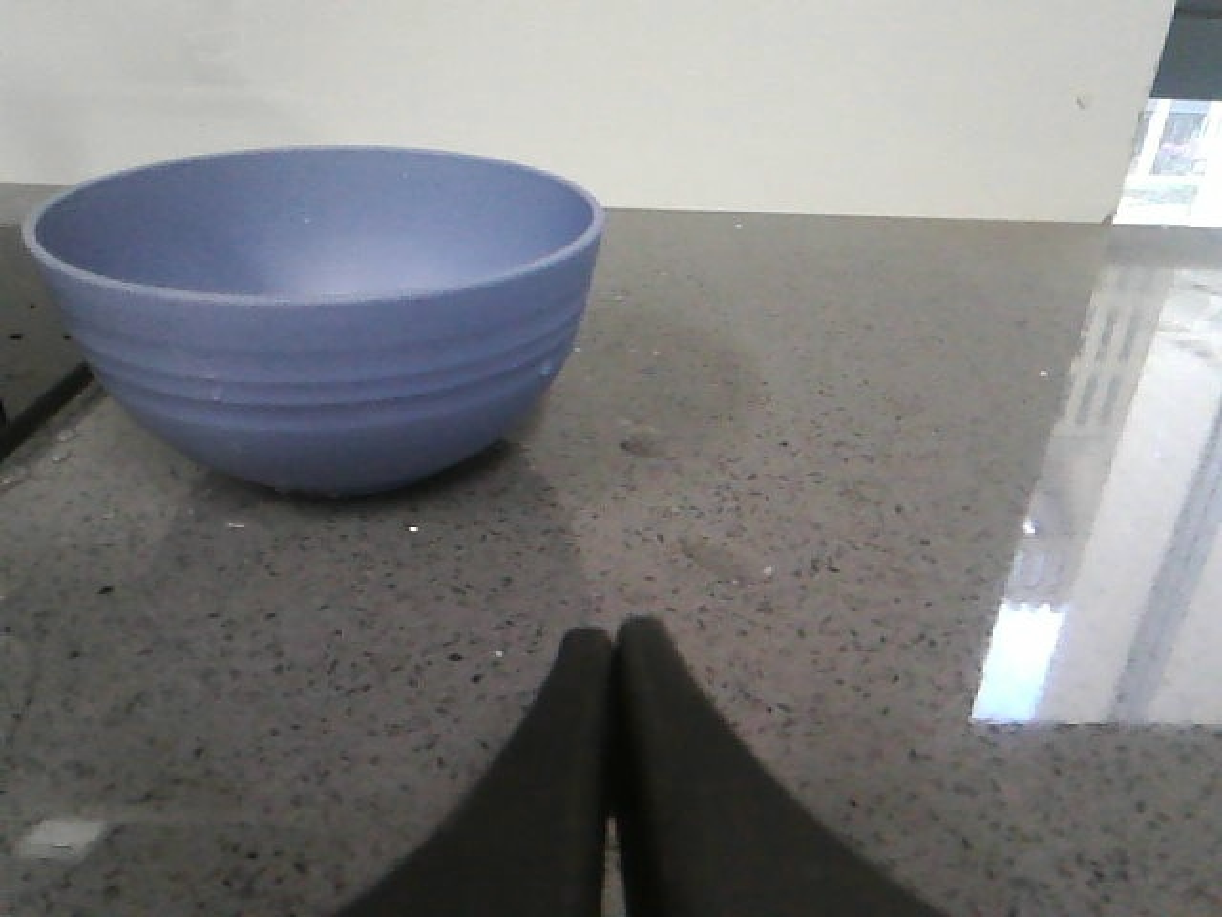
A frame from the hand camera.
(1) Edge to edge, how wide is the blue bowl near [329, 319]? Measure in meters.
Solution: 0.120 meters.
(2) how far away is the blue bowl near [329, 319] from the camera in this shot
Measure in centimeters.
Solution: 19.7 centimeters.
